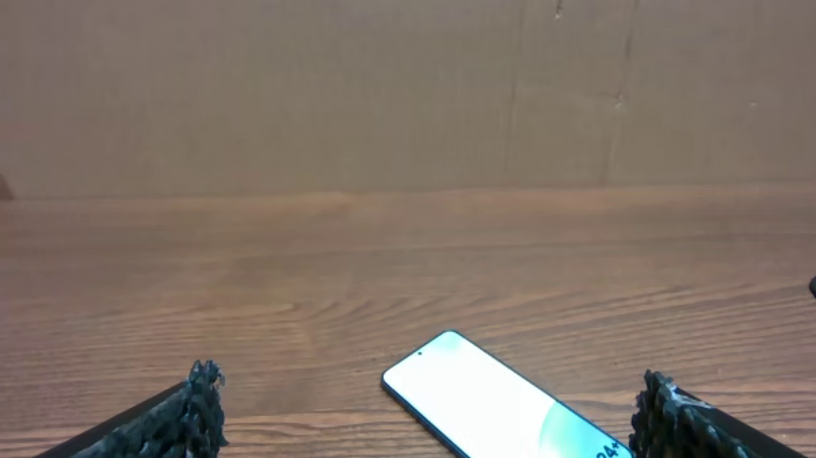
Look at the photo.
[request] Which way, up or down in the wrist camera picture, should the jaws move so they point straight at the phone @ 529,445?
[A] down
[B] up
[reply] [A] down
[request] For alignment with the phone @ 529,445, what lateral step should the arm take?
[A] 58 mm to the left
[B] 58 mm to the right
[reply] [B] 58 mm to the right
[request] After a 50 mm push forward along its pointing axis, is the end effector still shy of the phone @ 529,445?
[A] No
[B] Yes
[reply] [B] Yes
